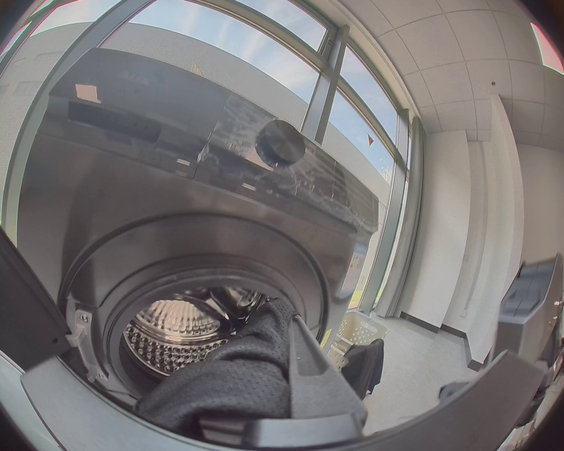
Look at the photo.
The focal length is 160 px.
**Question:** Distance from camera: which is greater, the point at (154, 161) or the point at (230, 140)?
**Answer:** The point at (230, 140)

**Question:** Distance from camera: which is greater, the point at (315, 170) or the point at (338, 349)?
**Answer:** The point at (338, 349)

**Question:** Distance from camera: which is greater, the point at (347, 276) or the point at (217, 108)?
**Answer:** The point at (347, 276)

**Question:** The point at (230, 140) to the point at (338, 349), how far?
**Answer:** 0.747 meters

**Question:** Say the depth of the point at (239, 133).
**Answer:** 0.160 meters

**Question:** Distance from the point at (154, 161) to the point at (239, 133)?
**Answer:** 0.092 meters

